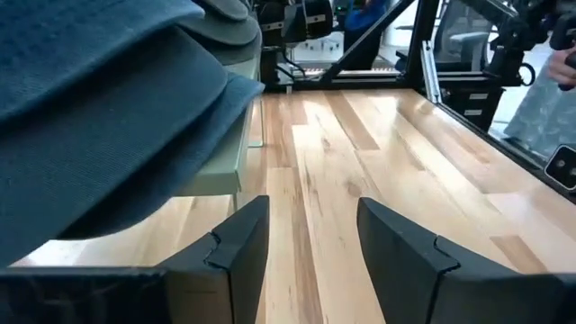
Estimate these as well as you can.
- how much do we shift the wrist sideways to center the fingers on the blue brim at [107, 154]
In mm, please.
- 79 millimetres left
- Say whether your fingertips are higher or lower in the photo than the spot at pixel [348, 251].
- higher
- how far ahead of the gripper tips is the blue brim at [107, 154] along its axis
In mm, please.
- about 7 millimetres
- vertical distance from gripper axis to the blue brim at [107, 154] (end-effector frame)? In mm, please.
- 22 millimetres up
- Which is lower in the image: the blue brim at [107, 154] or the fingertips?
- the fingertips
